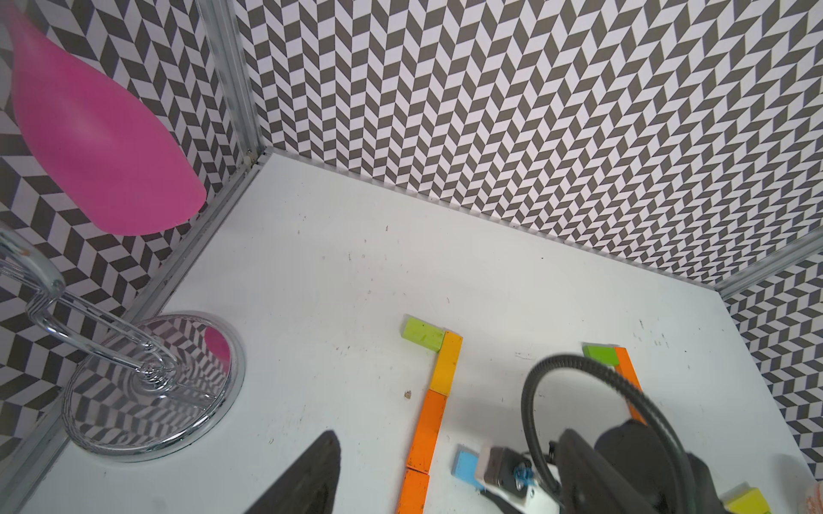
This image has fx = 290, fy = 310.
the orange block @ (421, 454) relative to gripper (inches; positive means left and down and forward): [1, 10, 6]
the blue block @ (464, 466) distance along gripper axis (inches): 6
pre-approach fingertip alignment for the blue block @ (464, 466) (inches; count left and down as positive): [-1, 11]
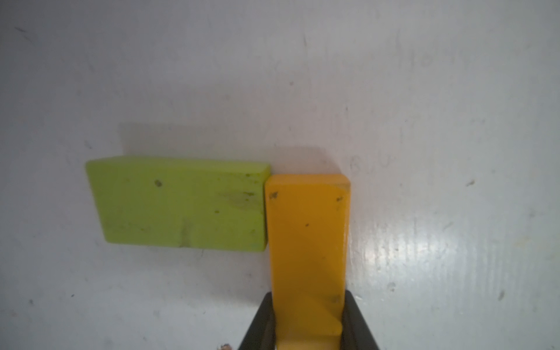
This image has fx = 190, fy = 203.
the yellow-orange block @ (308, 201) relative to gripper (inches; positive means left and down and forward): [0, -2, 0]
